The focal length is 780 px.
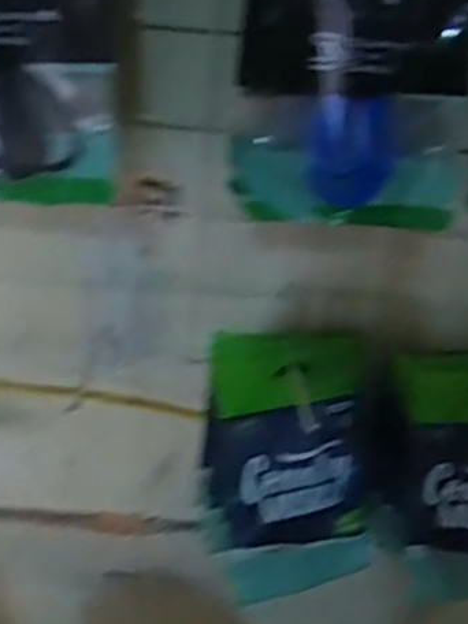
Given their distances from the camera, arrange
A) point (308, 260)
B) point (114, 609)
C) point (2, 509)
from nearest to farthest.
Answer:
point (308, 260) < point (2, 509) < point (114, 609)

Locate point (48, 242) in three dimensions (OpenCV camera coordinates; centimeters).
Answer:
(-12.4, -4.6, 51.5)

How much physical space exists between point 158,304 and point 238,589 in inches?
7.44

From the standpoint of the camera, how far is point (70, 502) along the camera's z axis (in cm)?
65.9

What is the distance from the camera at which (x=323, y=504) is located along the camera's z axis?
1.696 feet

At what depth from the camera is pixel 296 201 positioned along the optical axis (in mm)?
409

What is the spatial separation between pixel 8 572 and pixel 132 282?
1.061ft

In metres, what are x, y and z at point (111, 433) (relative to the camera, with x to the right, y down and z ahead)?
(-0.095, 0.093, 0.608)

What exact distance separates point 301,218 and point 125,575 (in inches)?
16.95

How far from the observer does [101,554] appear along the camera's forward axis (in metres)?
0.693

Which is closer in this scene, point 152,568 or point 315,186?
point 315,186

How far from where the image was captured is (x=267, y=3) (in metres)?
0.394

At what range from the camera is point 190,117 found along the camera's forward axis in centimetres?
47.1

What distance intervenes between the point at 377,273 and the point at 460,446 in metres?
0.124

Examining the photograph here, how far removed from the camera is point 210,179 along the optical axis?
1.602ft

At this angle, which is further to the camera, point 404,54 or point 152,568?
point 152,568

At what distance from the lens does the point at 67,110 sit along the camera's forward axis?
0.383m

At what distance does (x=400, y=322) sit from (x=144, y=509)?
269 mm

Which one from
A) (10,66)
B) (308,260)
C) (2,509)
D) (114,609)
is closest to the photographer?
(10,66)

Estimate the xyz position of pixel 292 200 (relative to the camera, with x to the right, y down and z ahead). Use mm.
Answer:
(31, -59, 408)

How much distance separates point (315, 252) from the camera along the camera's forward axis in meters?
0.534

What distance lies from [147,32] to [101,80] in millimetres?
92

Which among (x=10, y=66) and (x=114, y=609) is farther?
(x=114, y=609)
